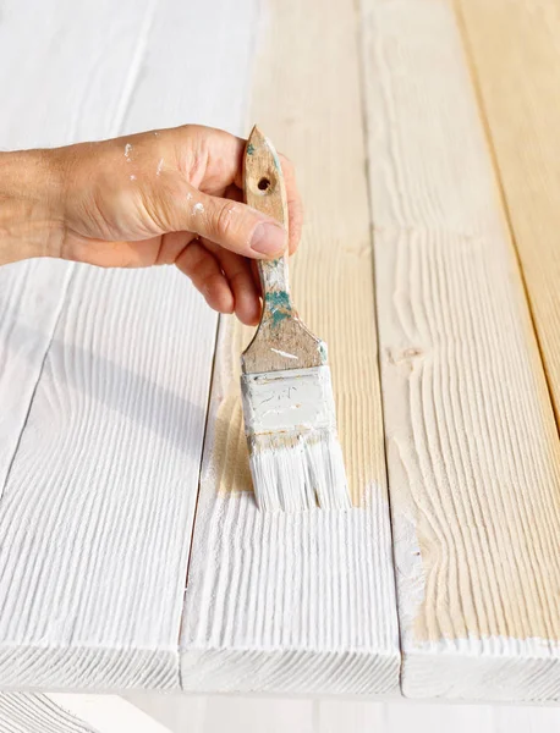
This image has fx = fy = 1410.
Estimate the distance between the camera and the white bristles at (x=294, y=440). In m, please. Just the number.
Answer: 0.712
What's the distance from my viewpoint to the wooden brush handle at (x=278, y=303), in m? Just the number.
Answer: 0.721
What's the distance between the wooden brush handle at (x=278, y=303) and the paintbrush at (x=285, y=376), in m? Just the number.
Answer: 0.040
